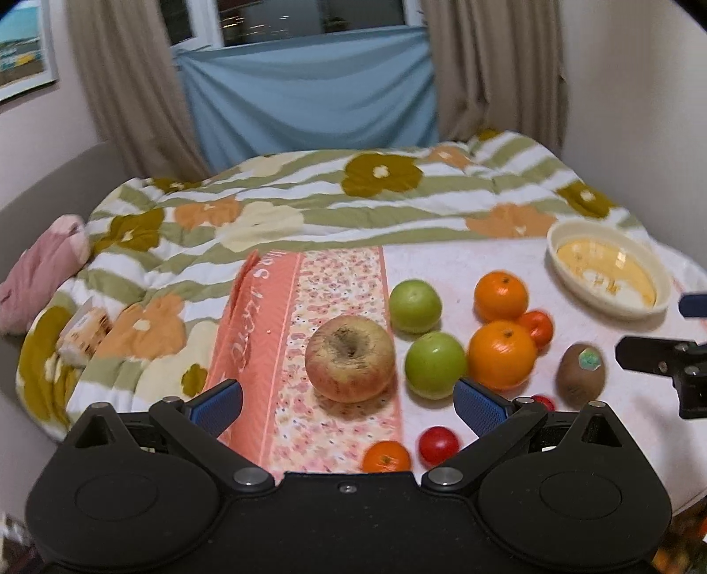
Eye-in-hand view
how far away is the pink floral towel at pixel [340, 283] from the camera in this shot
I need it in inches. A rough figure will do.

Approximately 16 in.

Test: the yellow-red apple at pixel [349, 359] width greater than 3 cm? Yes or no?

Yes.

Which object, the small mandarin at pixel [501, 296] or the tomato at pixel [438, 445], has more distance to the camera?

The small mandarin.

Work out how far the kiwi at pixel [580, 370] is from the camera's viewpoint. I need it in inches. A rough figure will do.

Approximately 9 in.

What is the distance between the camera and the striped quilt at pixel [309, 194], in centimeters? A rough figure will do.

Approximately 98 cm.

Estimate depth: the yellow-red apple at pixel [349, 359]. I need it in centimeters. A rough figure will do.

Approximately 24 cm.

